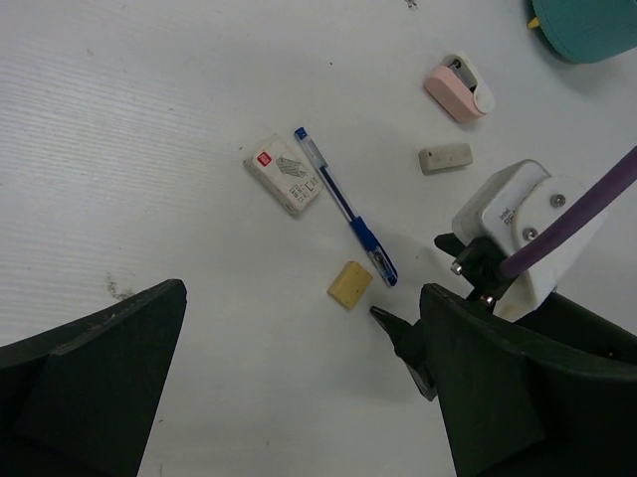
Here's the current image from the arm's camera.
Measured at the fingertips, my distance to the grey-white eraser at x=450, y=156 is 262 millimetres.
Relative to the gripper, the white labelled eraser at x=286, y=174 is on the left.
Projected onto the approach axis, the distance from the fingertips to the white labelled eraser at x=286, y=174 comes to 138 millimetres.
